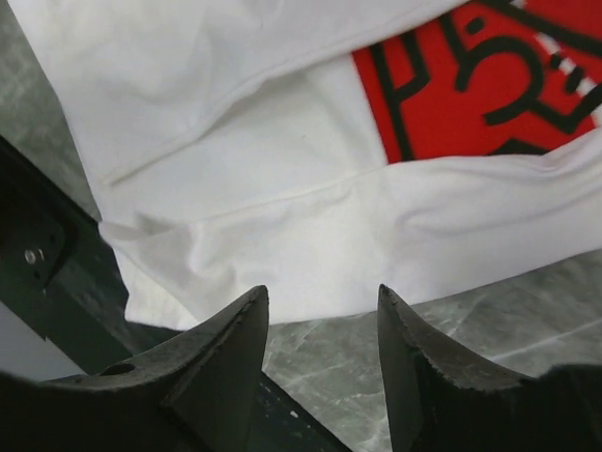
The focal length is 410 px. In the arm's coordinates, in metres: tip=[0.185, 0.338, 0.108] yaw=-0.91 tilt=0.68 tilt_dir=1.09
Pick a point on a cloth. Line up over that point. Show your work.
Cloth: at (474, 150)
Going straight down, the gripper lands at: (380, 238)
Error right in the picture ≈ 0.048 m
Error up in the picture ≈ 0.050 m
Picture right, in the arm's axes = (cos(yaw), sin(yaw)) = (cos(-0.91), sin(-0.91)) = (0.614, -0.790)
Picture up, in the arm's axes = (-sin(yaw), cos(yaw)) = (0.790, 0.614)
Move = error right · picture right + error up · picture up = 0.048 · (0.614, -0.790) + 0.050 · (0.790, 0.614) = (0.069, -0.007) m
Target = tip + move = (0.185, 0.338) + (0.069, -0.007) = (0.254, 0.331) m
Length of the move = √(0.069² + (-0.007)²) = 0.069 m
Already lined up (within 0.02 m)? 0.069 ≥ 0.02, so no
